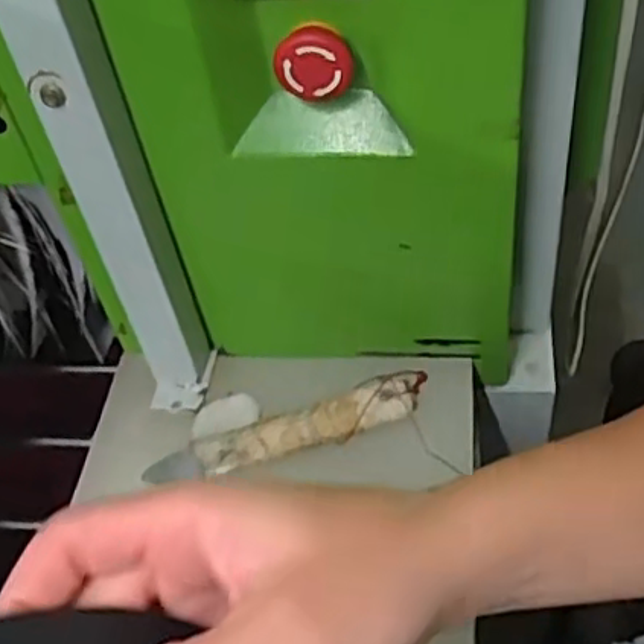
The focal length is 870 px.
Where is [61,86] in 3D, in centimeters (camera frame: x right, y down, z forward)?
(-11.8, -10.7, 39.2)

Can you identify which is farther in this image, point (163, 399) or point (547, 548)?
point (163, 399)

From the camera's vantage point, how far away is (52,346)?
636 mm

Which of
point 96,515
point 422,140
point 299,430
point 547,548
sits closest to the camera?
point 96,515

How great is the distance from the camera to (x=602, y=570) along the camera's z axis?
33.5 cm

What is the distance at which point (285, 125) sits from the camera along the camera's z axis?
450 mm

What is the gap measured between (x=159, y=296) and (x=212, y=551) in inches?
10.22

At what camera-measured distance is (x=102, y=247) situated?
48.2 centimetres

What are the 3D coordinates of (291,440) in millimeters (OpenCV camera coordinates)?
(-18, 71, 524)

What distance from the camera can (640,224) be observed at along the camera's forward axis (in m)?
1.528

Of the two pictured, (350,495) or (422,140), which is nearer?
(350,495)

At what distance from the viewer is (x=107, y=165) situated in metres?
0.432

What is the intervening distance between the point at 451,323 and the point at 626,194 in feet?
3.560

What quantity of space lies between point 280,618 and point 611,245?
4.423ft

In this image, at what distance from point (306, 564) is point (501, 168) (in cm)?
25.2

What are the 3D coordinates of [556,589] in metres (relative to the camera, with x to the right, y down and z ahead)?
(0.088, 0.100, 0.329)

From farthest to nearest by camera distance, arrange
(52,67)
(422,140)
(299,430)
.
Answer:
(299,430) → (422,140) → (52,67)

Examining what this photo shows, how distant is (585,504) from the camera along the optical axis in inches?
12.91

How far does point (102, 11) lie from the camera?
1.314ft

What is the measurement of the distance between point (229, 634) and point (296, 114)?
280 millimetres

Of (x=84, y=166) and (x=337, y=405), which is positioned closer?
(x=84, y=166)

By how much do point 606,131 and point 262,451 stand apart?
35.0cm

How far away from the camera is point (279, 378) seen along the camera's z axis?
57.6 centimetres
